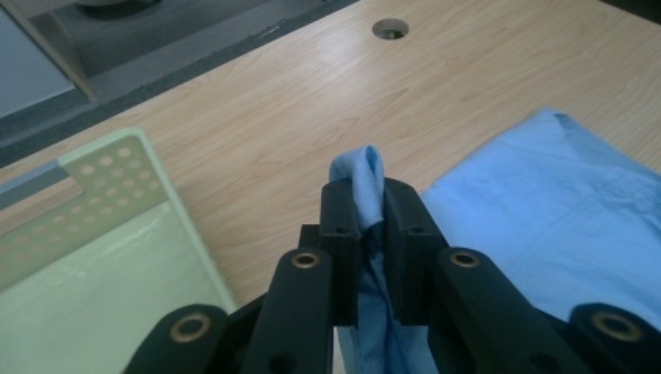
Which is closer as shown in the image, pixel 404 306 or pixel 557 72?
pixel 404 306

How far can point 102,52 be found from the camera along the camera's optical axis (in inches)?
59.14

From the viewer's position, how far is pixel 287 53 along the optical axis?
1.447ft

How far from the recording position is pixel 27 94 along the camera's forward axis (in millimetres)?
1219

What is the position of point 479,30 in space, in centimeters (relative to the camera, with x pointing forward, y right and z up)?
(43.7, 19.5, 20.3)

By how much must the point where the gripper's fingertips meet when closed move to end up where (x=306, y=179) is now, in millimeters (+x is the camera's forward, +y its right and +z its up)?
(218, -33, 13)

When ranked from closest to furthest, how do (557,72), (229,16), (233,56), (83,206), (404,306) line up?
(404,306), (83,206), (557,72), (233,56), (229,16)

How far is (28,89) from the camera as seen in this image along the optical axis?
1211 mm

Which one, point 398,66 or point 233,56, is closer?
point 398,66

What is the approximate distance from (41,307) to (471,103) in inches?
17.71

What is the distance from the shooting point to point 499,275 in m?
0.07

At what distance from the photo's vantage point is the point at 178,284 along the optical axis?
0.28 m

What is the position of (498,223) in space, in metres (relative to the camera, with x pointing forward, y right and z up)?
(0.278, 0.139, -0.031)

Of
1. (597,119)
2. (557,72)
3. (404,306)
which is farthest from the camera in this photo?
(557,72)

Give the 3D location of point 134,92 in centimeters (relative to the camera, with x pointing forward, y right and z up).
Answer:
(133.5, -77.6, 37.3)

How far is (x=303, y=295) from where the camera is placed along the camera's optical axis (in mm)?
61

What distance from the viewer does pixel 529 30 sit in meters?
0.43

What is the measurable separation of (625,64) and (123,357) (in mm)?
577

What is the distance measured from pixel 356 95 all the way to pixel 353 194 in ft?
0.99

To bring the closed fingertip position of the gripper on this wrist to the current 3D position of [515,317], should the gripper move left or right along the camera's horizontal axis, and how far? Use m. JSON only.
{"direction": "right", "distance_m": 0.019}

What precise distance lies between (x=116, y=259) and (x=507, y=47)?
48.8 cm

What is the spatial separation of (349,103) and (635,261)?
28.8cm

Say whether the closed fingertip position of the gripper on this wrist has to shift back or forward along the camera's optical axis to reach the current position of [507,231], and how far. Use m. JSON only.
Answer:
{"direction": "forward", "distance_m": 0.161}

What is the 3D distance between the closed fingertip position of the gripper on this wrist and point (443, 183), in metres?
0.22

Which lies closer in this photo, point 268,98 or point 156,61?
point 268,98

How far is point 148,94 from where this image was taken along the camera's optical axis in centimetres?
132.1

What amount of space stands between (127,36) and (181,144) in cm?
155.9
